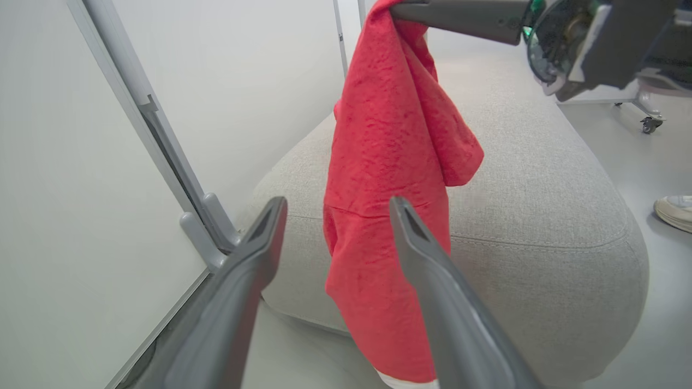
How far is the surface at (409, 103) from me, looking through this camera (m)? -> 0.158
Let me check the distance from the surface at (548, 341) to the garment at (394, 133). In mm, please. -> 308
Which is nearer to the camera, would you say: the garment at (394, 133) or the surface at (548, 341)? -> garment at (394, 133)
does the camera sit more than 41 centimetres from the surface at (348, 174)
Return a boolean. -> False
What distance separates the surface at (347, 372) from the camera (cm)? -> 51.7
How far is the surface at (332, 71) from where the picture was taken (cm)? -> 132.2
